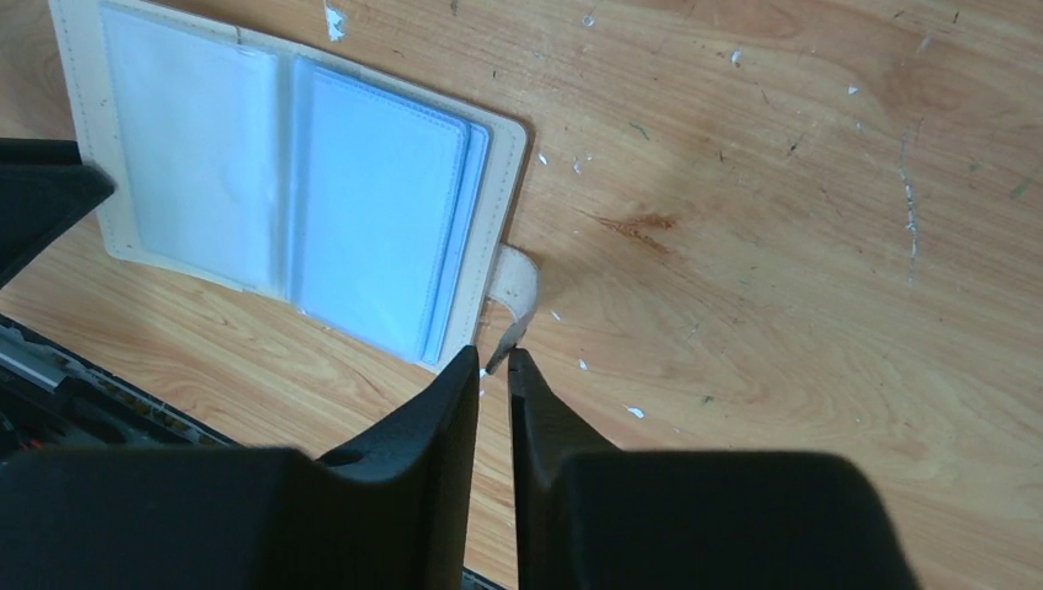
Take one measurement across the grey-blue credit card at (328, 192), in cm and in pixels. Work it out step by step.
Actual size ≈ 17.8 cm
Edges: (70, 100), (534, 266)
Size in the image = sqrt((534 - 70)^2 + (266 - 100)^2) = 493 px
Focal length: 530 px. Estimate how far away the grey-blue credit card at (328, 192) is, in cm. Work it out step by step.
Depth = focal length * actual size / size in the image = 530 * 17.8 / 493 = 19.1 cm
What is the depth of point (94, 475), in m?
0.033
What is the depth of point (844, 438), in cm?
17.1
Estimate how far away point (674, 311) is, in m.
0.171
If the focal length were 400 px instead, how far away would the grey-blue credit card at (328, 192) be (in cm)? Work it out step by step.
Depth = focal length * actual size / size in the image = 400 * 17.8 / 493 = 14.4 cm
